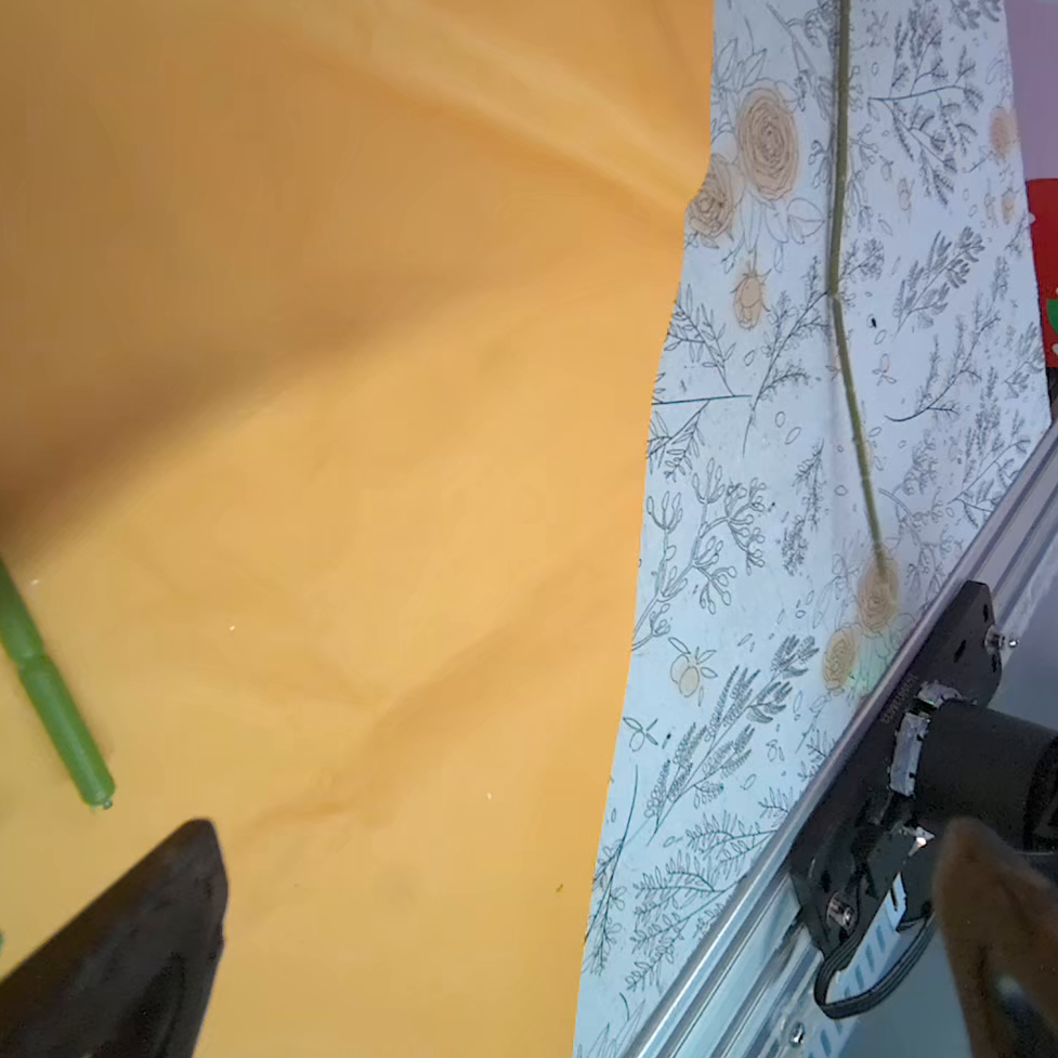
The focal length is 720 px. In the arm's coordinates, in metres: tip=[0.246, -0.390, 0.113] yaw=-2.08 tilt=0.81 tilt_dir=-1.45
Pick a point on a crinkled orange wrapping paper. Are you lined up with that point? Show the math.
Crinkled orange wrapping paper: pixel (236, 62)
Where the gripper would land if lowered vertically: (303, 667)
Error right in the picture ≈ -0.014 m
Error up in the picture ≈ 0.125 m
Picture right, in the arm's axes = (cos(yaw), sin(yaw)) = (cos(-2.08), sin(-2.08)) = (-0.487, -0.873)
Picture up, in the arm's axes = (-sin(yaw), cos(yaw)) = (0.873, -0.487)
Move = error right × picture right + error up × picture up = -0.014 × (-0.487, -0.873) + 0.125 × (0.873, -0.487) = (0.116, -0.049) m
Target = tip + move = (0.246, -0.390) + (0.116, -0.049) = (0.362, -0.439) m
Length of the move = √(0.116² + (-0.049)²) = 0.126 m
Lined up (within 0.02 m)? 0.126 ≥ 0.02, so no
